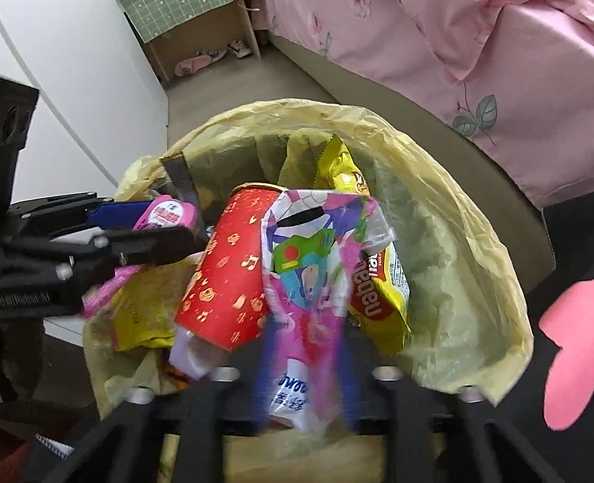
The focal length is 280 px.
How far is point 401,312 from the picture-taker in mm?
108

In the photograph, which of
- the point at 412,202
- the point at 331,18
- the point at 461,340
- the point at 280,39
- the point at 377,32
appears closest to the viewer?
the point at 461,340

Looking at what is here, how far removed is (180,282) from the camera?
163 mm

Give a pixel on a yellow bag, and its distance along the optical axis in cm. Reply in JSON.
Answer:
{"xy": [461, 235], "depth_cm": 12.1}

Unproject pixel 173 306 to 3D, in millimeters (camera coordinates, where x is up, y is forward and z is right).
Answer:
(-39, 159, -76)

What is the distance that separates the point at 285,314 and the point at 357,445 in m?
0.059

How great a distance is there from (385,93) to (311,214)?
625 mm

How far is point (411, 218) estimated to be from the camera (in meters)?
0.144

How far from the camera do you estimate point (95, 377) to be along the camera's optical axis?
0.397 feet

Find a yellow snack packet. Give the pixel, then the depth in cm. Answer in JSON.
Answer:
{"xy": [388, 286], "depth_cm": 10.9}

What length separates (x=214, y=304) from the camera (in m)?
0.125

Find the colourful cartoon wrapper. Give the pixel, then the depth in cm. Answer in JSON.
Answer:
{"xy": [315, 254], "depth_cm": 11.7}

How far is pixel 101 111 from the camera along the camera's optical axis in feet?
1.816

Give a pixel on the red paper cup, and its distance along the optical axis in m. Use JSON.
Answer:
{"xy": [223, 272], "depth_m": 0.131}

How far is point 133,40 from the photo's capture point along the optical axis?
3.059 feet

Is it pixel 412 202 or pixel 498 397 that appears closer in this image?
pixel 498 397

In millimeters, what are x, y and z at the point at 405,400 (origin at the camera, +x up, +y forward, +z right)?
(-41, 61, 28)

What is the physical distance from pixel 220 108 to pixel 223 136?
1141mm

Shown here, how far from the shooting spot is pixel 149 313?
15.4 cm

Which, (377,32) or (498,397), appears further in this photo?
(377,32)

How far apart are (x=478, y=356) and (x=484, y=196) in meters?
0.450
